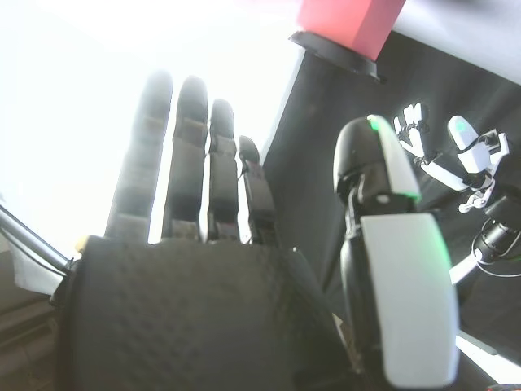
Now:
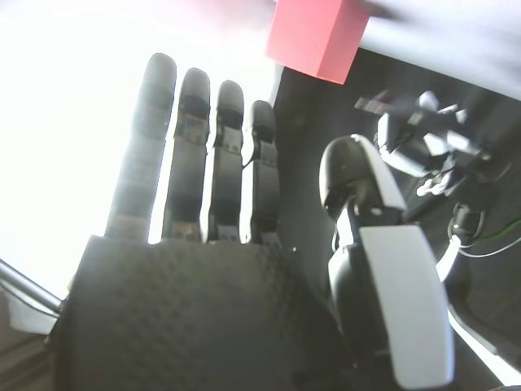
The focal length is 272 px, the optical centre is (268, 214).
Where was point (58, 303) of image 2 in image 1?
[62, 262]
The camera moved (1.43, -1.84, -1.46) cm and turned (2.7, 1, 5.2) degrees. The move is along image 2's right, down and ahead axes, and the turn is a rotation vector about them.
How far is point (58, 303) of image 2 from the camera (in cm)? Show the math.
Same point in image 1: (62, 262)
Lens distortion: too large to triangulate
Estimated depth ≈ 41.6 cm
